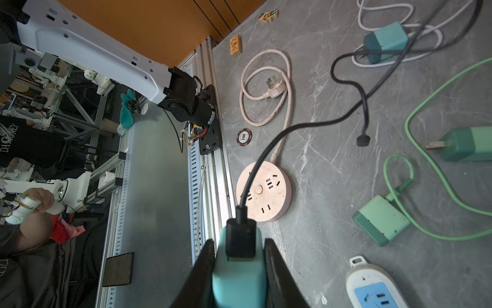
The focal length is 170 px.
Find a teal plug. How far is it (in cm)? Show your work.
Pixel: (378, 218)
Edge pixels: (366, 232), (395, 208)
Span in the image = sqrt((395 - 366)**2 + (232 - 208)**2) = 38 px
Actual span ~ 4.4 cm
Depth = focal length * actual span / span in the image = 170 * 4.4 / 38 = 19.7 cm
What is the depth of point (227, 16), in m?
0.571
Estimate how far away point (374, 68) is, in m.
0.285
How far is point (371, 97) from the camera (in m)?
0.275
